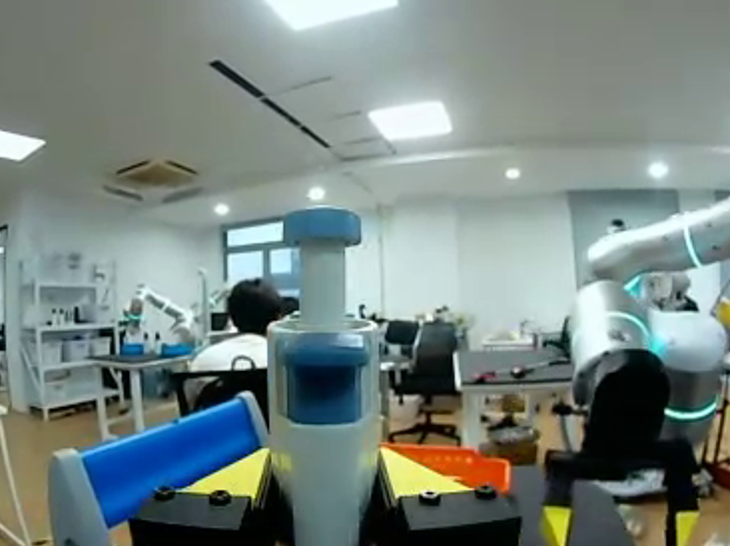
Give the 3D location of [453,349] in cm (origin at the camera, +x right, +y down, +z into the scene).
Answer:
(73.3, 62.1, 338.2)

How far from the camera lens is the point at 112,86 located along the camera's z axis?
228.9cm

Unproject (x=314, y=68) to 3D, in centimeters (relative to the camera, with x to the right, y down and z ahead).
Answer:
(-30.3, -133.8, 252.2)

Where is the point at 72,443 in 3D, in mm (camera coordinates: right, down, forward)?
(-2412, 1416, 2704)

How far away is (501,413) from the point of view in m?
3.536

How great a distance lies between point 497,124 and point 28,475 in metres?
4.620

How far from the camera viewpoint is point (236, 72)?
2.436 metres

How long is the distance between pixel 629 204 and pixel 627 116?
2.260 meters

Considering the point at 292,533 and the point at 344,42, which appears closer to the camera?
the point at 292,533

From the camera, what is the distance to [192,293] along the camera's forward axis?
593.0cm

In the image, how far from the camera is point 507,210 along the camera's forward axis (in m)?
5.306

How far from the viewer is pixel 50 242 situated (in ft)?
12.686

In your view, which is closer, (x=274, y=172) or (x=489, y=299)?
(x=274, y=172)

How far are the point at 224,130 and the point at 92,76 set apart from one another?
1307mm

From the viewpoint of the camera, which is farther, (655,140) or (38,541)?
(655,140)

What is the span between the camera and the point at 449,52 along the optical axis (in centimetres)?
239.0

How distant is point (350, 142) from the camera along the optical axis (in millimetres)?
3854

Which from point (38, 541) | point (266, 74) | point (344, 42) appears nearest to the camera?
point (38, 541)

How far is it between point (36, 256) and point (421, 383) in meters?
4.085

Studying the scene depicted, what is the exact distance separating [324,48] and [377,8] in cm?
47.5

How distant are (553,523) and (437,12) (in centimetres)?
238.2

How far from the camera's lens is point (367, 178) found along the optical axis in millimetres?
4700

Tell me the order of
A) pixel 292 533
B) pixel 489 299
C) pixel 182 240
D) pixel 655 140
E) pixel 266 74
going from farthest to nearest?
pixel 182 240, pixel 489 299, pixel 655 140, pixel 266 74, pixel 292 533
